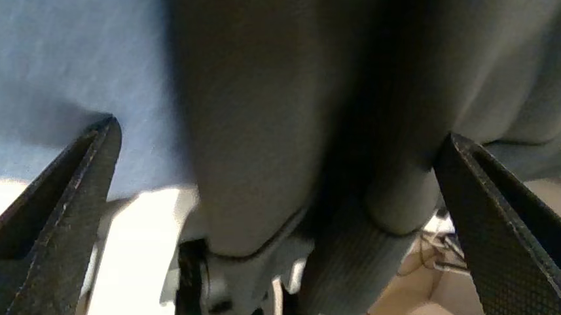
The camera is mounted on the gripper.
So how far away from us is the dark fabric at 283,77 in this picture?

Roughly 11.5 centimeters

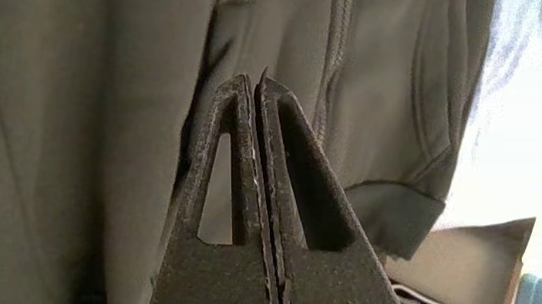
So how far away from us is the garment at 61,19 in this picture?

Roughly 17.1 centimeters

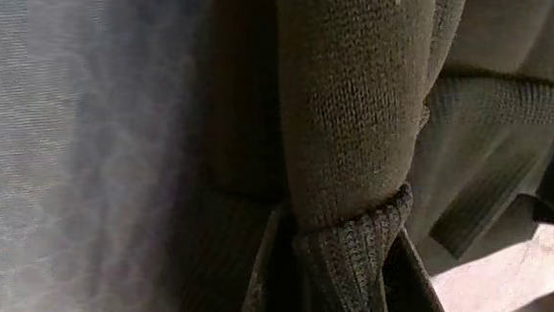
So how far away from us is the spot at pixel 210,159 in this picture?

Roughly 13.2 centimeters

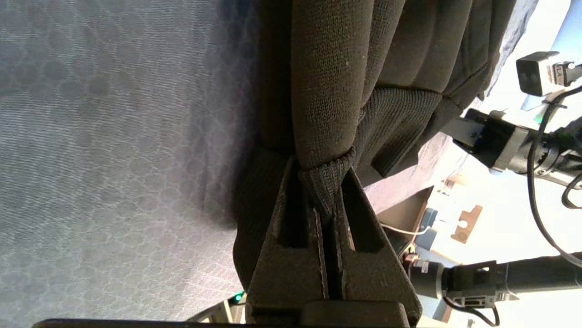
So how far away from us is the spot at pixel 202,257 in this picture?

Roughly 14.5 centimeters

